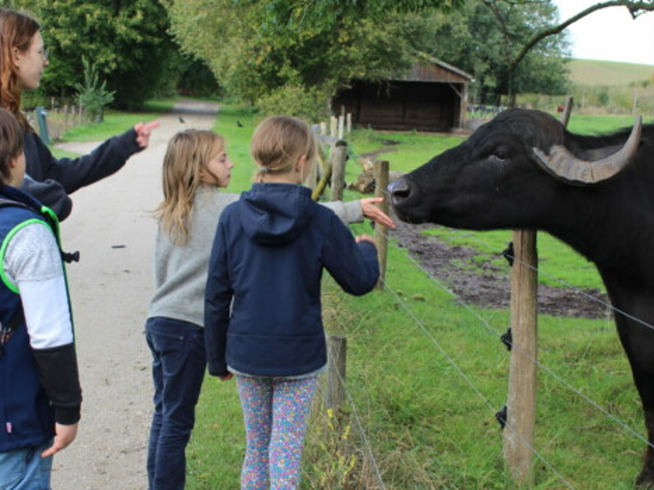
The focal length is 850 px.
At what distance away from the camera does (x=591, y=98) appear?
74.3 meters

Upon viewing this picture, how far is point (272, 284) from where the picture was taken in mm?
3279

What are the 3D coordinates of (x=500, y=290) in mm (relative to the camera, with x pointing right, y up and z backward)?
(1900, -498, -9283)

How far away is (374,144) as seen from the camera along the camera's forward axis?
34158 millimetres

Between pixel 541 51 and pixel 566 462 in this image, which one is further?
pixel 541 51

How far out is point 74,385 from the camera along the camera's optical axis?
2.61m

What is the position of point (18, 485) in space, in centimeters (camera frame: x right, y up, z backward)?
(-98, -77, -271)

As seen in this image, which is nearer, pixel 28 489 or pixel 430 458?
pixel 28 489

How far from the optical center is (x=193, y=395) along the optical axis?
149 inches

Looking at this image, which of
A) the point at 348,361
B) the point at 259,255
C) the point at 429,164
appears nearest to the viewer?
the point at 259,255

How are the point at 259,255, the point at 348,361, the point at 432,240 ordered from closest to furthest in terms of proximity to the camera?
1. the point at 259,255
2. the point at 348,361
3. the point at 432,240

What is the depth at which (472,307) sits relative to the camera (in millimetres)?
8329

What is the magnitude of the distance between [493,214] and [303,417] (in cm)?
127

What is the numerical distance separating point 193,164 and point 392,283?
595 cm

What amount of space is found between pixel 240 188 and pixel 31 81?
41.5 feet

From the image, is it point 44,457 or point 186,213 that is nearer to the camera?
point 44,457

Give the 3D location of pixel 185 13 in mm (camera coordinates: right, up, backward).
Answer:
(-6248, 10242, -37495)

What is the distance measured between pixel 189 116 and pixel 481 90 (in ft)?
68.2

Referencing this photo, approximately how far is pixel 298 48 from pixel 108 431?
3037 cm

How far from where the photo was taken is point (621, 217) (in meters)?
3.95

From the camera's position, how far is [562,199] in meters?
3.88

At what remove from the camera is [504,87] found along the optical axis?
187 feet

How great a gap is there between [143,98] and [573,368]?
165 feet
